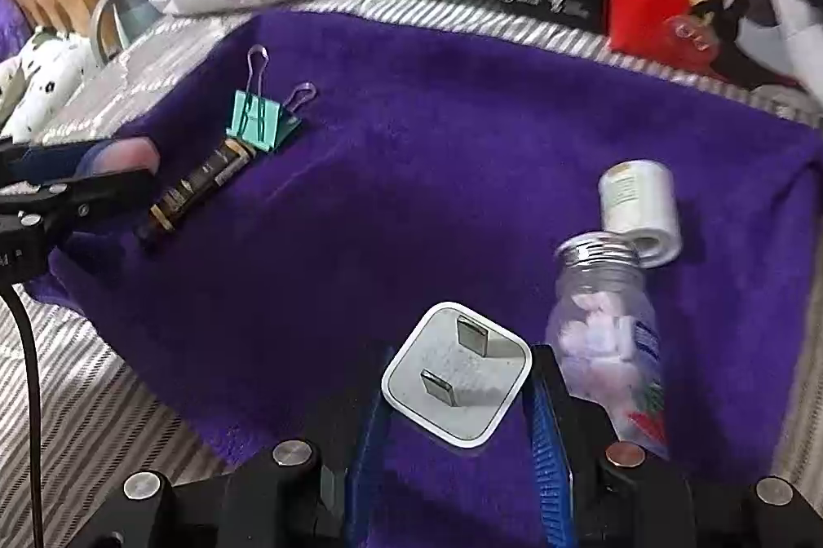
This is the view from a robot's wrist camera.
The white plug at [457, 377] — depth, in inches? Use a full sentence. The white plug at [457, 377] sits 4.0 in from the camera.
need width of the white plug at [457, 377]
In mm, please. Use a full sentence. The white plug at [457, 377] measures 26 mm across.
